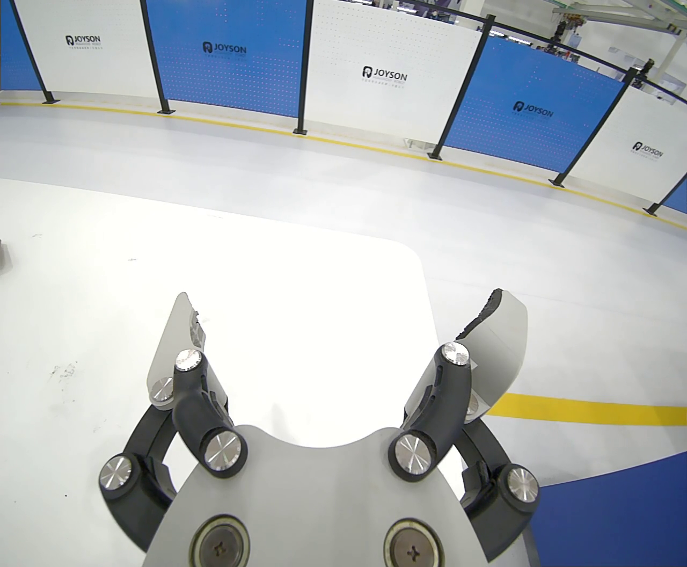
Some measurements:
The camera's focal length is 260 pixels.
**What depth would a depth sensor at the camera report for pixel (91, 74)? Measure in m. No need to be exact. Digits only.**
2.3

**Looking at this photo, what's the depth of pixel (254, 267)? Measure in m. No need to be exact. Digits only.**
0.4

**hey which is further back, pixel (466, 249) or pixel (582, 453)**
pixel (466, 249)

